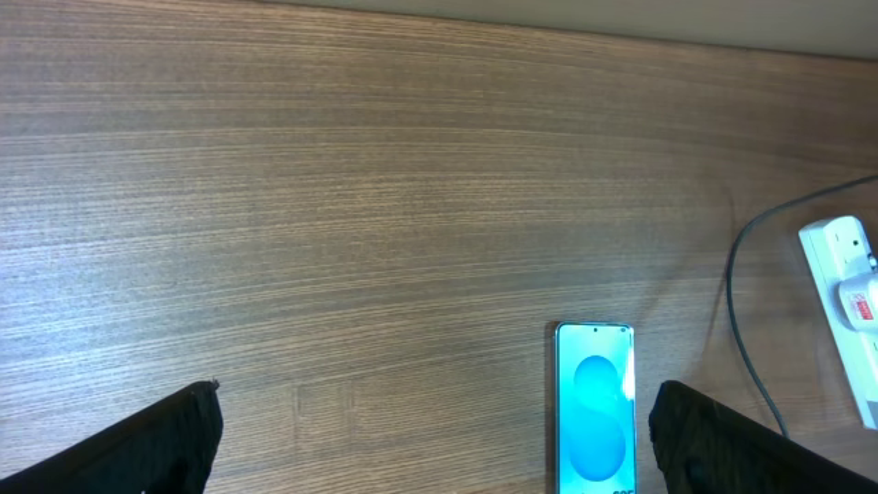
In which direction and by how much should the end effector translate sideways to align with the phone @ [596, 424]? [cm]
Right by 12.3cm.
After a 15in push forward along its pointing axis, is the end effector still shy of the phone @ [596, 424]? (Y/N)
N.
